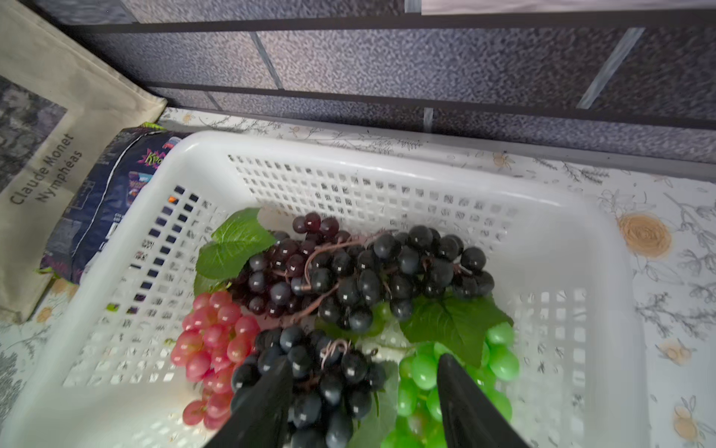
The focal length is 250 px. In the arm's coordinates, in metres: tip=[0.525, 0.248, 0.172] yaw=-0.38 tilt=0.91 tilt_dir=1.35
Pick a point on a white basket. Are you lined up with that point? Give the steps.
White basket: pixel (348, 155)
Spot straight below the gripper: (389, 360)
Offset right in the picture ≈ -0.020 m
Offset up in the picture ≈ 0.133 m
Picture right, in the arm's axes = (cos(yaw), sin(yaw)) = (cos(-0.38), sin(-0.38)) = (0.929, -0.371)
Picture up, in the arm's axes = (-sin(yaw), cos(yaw)) = (0.371, 0.929)
Move = offset right · picture right + offset up · picture up = -0.020 · (0.929, -0.371) + 0.133 · (0.371, 0.929) = (0.031, 0.131) m
New position = tip + move = (0.525, 0.248) + (0.031, 0.131) = (0.556, 0.379) m
Distance to move = √(0.031² + 0.131²) = 0.135 m
Lined up (within 0.02 m)? 0.135 ≥ 0.02, so no
